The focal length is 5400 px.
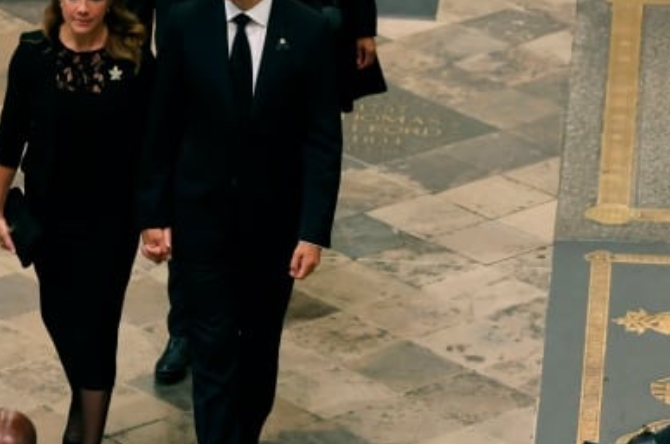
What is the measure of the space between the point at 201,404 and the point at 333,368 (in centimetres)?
284

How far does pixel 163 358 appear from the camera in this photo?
70.3 feet

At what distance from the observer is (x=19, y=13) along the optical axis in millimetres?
27917

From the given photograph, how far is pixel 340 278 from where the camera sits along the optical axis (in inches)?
904

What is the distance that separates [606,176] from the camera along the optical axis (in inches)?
963

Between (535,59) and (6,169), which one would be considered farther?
(535,59)

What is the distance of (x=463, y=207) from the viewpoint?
79.3 ft

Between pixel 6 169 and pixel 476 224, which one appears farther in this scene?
pixel 476 224

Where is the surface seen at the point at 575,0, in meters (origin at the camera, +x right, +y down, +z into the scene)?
(1.25, -1.14, 28.01)

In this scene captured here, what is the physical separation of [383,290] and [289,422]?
2.02 metres

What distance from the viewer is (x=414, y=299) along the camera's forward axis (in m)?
22.6

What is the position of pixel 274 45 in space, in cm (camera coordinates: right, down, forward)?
(-21, -60, 1838)

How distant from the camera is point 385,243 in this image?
2354 centimetres

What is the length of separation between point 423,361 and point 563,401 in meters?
0.90

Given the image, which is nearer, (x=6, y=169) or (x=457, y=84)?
(x=6, y=169)

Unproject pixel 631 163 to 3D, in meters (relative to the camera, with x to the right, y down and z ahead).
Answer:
(1.35, -0.26, 24.62)

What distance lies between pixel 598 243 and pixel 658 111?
2.33 meters

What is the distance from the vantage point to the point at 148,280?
23.0m

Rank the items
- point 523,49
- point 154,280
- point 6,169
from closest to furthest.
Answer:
point 6,169 < point 154,280 < point 523,49

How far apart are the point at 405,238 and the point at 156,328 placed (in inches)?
72.2

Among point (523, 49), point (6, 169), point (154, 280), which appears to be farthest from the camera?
point (523, 49)

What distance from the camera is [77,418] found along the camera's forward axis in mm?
20095

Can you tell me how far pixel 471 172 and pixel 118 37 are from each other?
21.4ft
